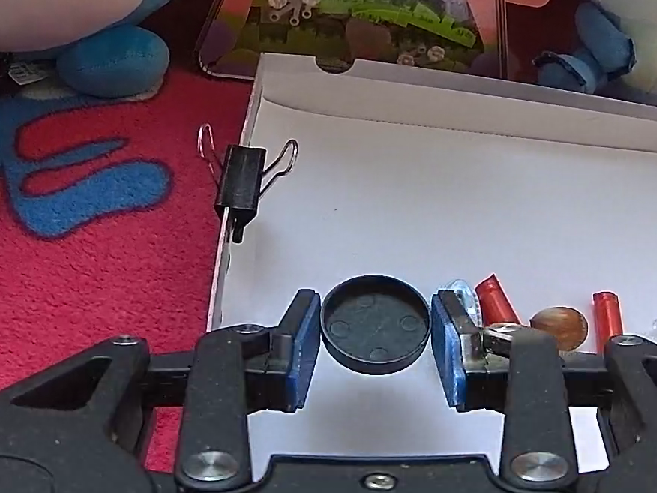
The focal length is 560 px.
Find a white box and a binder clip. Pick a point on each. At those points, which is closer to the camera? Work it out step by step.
White box: pixel (426, 178), depth ≈ 27.3 cm
Binder clip: pixel (242, 178), depth ≈ 20.3 cm
Depths: 20.3 < 27.3
Closer: binder clip
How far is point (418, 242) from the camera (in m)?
0.24
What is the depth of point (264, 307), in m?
0.20
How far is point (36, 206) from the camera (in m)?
0.21
